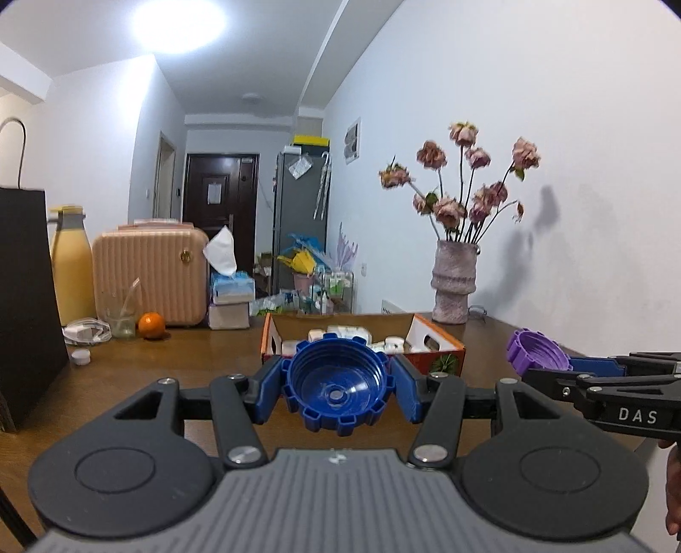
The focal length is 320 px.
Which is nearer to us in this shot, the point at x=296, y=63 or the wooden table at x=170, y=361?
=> The wooden table at x=170, y=361 is nearer the lens.
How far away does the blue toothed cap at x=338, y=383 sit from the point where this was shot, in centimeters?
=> Maybe 14.6 centimeters.
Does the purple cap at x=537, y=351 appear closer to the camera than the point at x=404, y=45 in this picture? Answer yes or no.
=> yes
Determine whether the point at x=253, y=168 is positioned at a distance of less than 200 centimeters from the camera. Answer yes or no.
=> no
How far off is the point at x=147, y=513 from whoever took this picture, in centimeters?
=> Somewhere near 3.6 centimeters.
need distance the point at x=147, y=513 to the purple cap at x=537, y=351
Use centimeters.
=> Somewhere around 23.8 centimeters.
